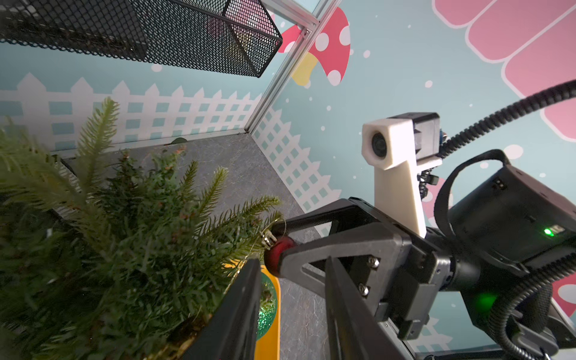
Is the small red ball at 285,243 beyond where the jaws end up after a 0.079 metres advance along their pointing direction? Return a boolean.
False
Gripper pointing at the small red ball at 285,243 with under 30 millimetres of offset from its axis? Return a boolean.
True
